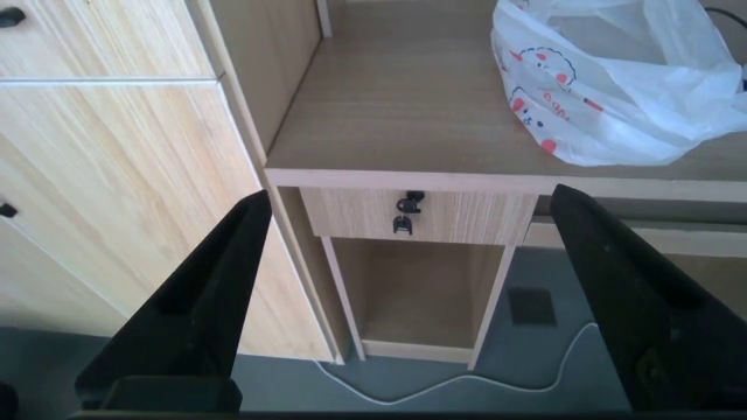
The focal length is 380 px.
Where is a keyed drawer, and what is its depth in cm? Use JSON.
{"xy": [462, 217], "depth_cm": 49.4}
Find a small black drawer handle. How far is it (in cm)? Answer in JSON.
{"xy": [8, 211], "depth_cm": 55.1}
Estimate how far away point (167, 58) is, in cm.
34.8
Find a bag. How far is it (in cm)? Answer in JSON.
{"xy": [621, 71], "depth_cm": 34.7}
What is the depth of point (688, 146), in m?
0.35
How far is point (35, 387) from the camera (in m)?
0.94
